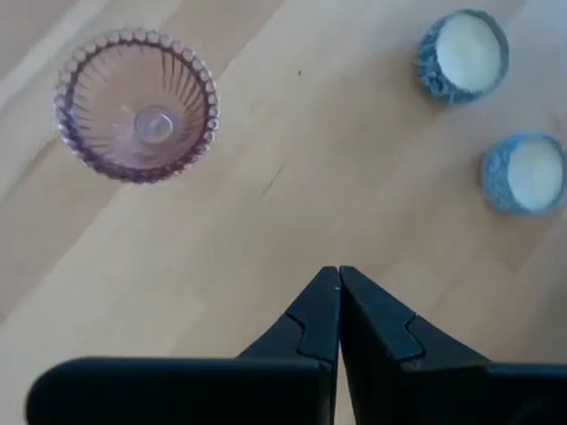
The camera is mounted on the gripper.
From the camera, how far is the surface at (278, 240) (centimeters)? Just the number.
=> 27.6
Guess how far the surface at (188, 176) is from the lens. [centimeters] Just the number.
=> 26.3
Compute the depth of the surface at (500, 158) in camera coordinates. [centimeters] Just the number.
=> 27.3
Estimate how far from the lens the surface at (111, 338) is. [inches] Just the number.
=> 10.2
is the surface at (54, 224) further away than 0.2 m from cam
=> Yes
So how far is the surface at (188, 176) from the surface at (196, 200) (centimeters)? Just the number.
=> 1.7
